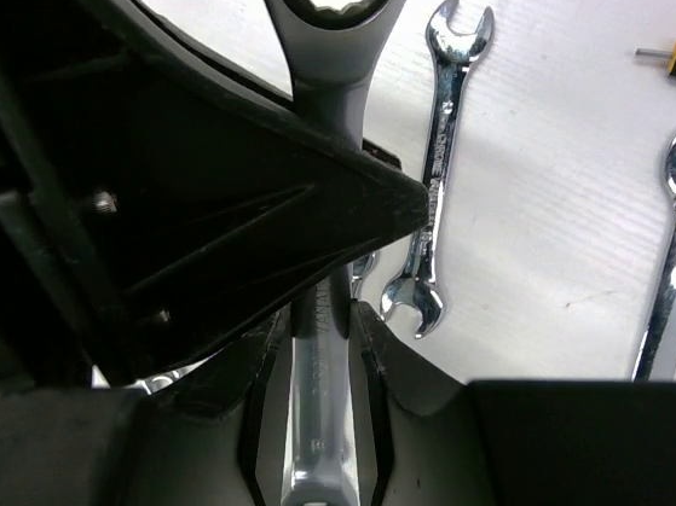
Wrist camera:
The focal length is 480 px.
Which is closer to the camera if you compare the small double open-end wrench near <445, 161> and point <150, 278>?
Looks like point <150, 278>.
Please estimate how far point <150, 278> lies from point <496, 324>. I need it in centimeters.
Just about 17.9 centimeters.
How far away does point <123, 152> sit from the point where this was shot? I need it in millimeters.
That's 81 millimeters.
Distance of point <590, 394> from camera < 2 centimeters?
no
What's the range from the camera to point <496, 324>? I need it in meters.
Approximately 0.229 meters.
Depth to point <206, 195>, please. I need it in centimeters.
Roughly 9.2 centimeters from the viewpoint.
